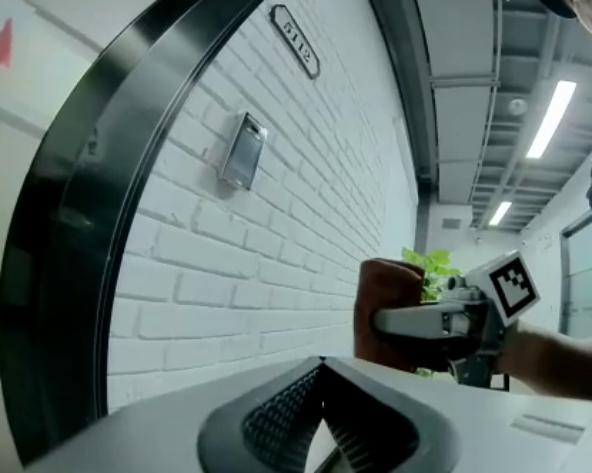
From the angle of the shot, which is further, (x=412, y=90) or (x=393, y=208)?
(x=412, y=90)

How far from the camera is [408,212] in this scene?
2.69m

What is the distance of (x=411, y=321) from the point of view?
7.52 inches

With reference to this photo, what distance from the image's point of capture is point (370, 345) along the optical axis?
0.20 m

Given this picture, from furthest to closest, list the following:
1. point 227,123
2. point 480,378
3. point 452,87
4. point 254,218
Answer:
point 452,87
point 254,218
point 227,123
point 480,378

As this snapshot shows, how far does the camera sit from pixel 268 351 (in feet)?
1.79

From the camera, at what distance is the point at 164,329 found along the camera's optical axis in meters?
0.33

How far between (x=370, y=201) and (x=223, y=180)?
967 millimetres

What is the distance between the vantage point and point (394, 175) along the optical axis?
178.2 centimetres

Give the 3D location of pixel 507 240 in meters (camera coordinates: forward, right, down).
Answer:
(4.109, 5.491, -0.021)

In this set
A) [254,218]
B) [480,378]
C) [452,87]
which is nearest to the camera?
[480,378]

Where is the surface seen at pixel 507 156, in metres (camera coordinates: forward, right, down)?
(2.381, 3.256, -1.373)

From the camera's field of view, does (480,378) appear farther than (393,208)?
No

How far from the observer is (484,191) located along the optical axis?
3273 mm

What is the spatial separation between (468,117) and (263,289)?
2.66 meters

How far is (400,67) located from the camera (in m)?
1.85

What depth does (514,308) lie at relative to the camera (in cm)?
14.7

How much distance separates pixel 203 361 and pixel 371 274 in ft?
1.25

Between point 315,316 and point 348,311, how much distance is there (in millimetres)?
343

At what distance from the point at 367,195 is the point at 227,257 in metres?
0.93

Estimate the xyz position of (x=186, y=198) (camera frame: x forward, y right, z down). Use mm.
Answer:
(364, -193, -68)

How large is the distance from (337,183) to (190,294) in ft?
2.17
